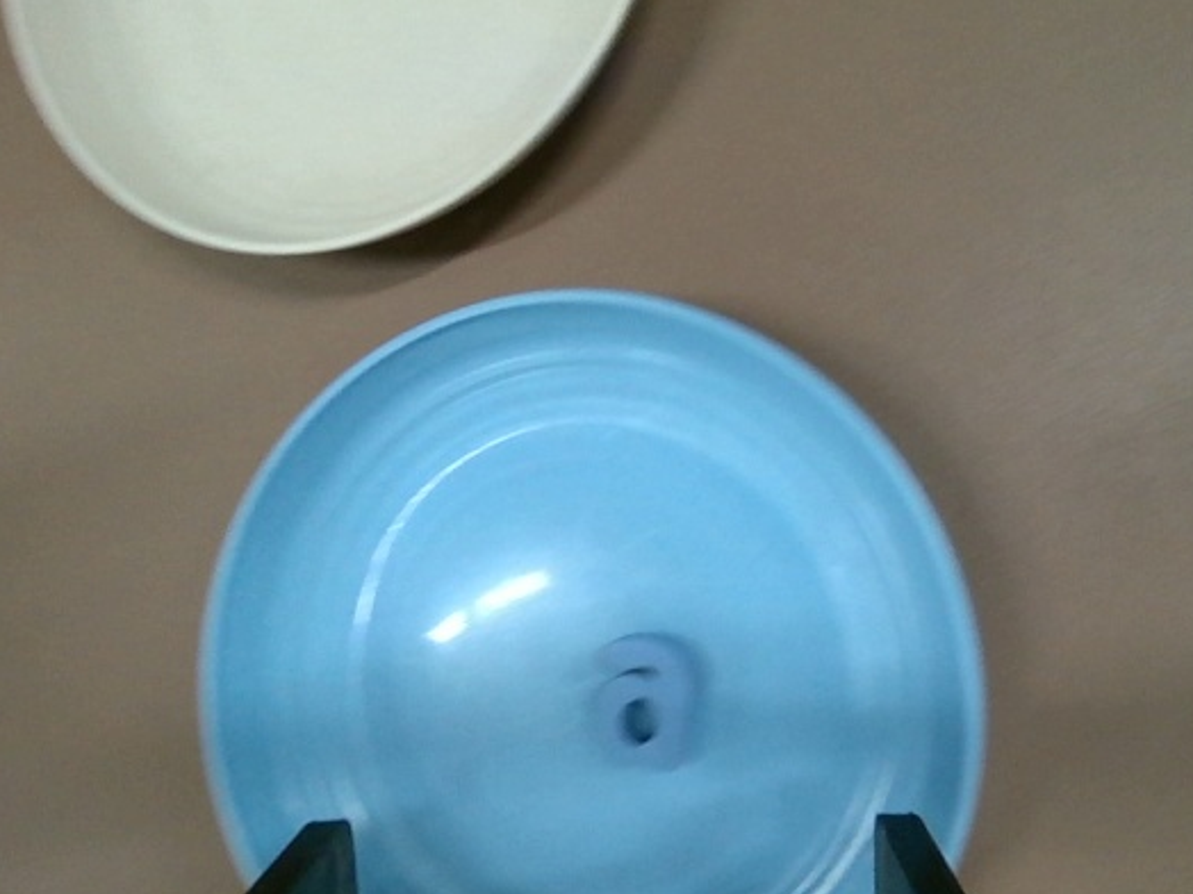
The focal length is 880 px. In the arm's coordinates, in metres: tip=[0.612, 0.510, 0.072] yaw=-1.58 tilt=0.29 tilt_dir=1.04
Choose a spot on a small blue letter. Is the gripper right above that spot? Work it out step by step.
Small blue letter: at (645, 708)
Going straight down, the gripper lands at: (699, 744)
Error right in the image ≈ -0.015 m
Error up in the image ≈ 0.009 m
Image right, in the arm's axes = (cos(yaw), sin(yaw)) = (cos(-1.58), sin(-1.58)) = (-0.009, -1.000)
Image up, in the arm's axes = (-sin(yaw), cos(yaw)) = (1.000, -0.009)
Move = error right · image right + error up · image up = -0.015 · (-0.009, -1.000) + 0.009 · (1.000, -0.009) = (0.009, 0.015) m
Goal = tip + move = (0.612, 0.510) + (0.009, 0.015) = (0.621, 0.525) m
Distance to move = √(0.009² + 0.015²) = 0.017 m
Lined up (within 0.02 m)? 0.017 < 0.02, so yes
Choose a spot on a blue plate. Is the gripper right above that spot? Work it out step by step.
Blue plate: at (399, 531)
Going straight down, the gripper lands at: (699, 744)
Error right in the image ≈ -0.084 m
Error up in the image ≈ 0.056 m
Image right, in the arm's axes = (cos(yaw), sin(yaw)) = (cos(-1.58), sin(-1.58)) = (-0.009, -1.000)
Image up, in the arm's axes = (-sin(yaw), cos(yaw)) = (1.000, -0.009)
Move = error right · image right + error up · image up = -0.084 · (-0.009, -1.000) + 0.056 · (1.000, -0.009) = (0.057, 0.083) m
Goal = tip + move = (0.612, 0.510) + (0.057, 0.083) = (0.669, 0.593) m
Distance to move = √(0.057² + 0.083²) = 0.101 m
Lined up (within 0.02 m)? 0.101 ≥ 0.02, so no
